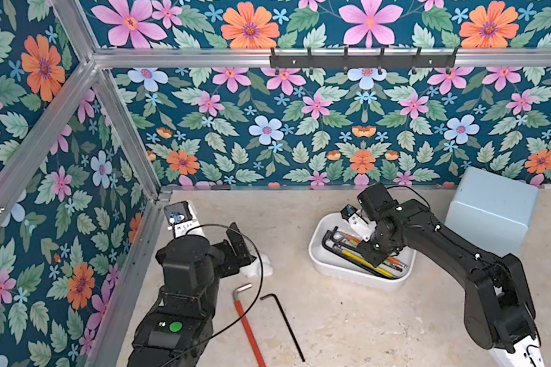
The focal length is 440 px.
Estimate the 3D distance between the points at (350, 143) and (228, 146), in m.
0.323
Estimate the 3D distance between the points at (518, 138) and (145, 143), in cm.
98.3
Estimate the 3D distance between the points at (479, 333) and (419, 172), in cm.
64.7
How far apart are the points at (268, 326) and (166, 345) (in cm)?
44.0
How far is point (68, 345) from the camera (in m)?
0.910
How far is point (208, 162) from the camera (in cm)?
119.4
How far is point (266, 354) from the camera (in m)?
0.929
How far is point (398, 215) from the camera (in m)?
0.801
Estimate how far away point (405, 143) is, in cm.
115.7
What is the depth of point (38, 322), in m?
0.827
